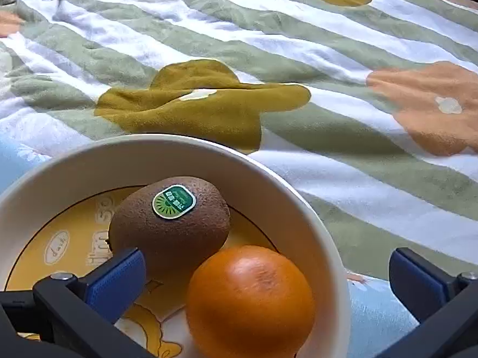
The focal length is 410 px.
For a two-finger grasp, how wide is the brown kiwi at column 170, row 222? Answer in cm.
6.5
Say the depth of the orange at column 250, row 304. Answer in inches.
6.1
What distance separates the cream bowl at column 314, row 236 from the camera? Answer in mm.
201
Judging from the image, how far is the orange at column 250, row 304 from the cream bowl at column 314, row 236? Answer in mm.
59
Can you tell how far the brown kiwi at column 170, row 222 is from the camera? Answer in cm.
19.1
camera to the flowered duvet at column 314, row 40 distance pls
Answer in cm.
73.1
